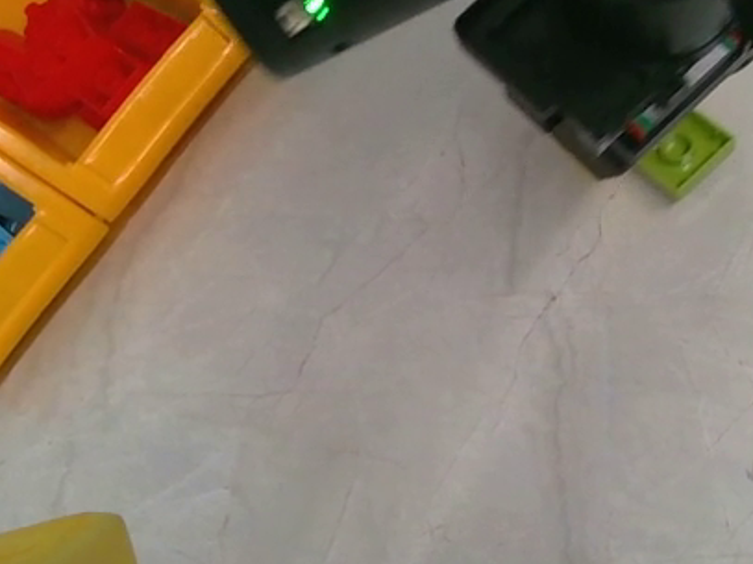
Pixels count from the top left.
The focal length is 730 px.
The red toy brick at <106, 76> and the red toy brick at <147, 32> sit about 3.2 centimetres from each other.
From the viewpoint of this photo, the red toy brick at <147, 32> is 38.1 centimetres away.
